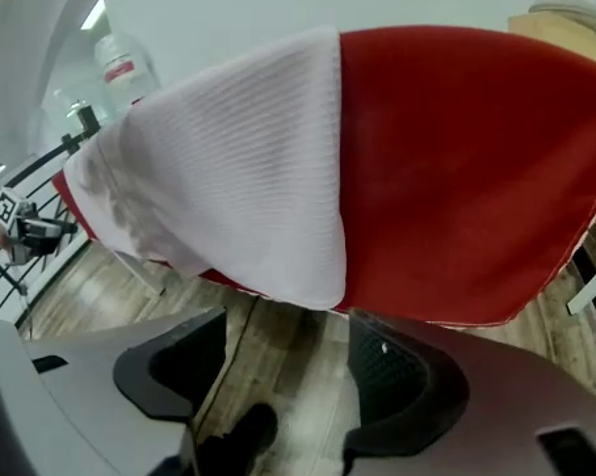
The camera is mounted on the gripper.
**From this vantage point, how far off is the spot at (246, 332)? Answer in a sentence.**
Relative to the camera, the spot at (246, 332) sits at a depth of 75cm.

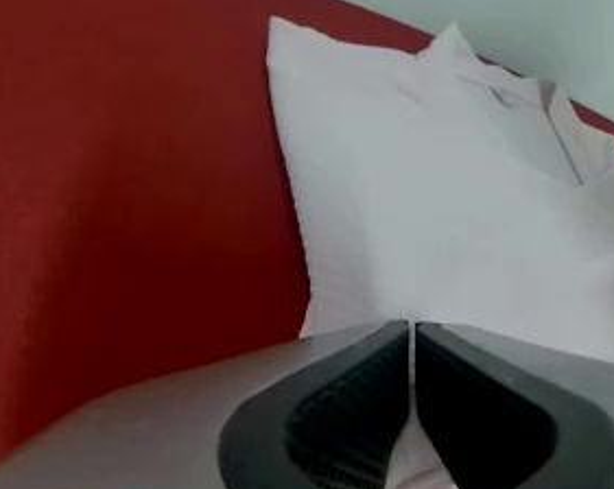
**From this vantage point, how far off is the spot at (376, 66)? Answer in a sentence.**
Relative to the camera, the spot at (376, 66) sits at a depth of 20cm.

